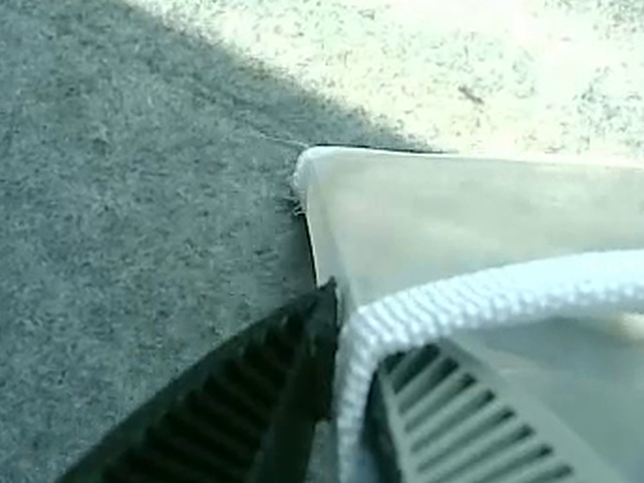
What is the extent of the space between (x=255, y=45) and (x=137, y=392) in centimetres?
13.4

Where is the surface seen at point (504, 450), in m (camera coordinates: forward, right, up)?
(0.096, 0.021, -0.023)

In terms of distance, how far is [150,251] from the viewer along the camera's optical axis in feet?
1.017

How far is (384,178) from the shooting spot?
30.0 centimetres

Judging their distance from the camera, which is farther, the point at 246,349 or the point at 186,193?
the point at 186,193

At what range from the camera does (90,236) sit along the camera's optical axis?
0.311 metres

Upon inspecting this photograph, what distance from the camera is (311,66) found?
319mm

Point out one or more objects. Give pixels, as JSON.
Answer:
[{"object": "pouch", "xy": [553, 227]}]

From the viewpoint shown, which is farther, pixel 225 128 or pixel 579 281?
pixel 225 128

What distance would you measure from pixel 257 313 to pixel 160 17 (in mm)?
120

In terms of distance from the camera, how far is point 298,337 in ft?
0.421

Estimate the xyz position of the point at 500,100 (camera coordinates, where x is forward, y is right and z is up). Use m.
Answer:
(0.315, 0.068, 0.054)

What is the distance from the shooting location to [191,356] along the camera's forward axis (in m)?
0.303

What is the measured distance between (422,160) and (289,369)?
7.90 inches

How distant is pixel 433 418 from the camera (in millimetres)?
104

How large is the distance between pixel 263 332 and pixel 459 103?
20.9 cm

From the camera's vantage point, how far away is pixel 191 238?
310 millimetres

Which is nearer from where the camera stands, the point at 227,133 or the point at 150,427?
the point at 150,427
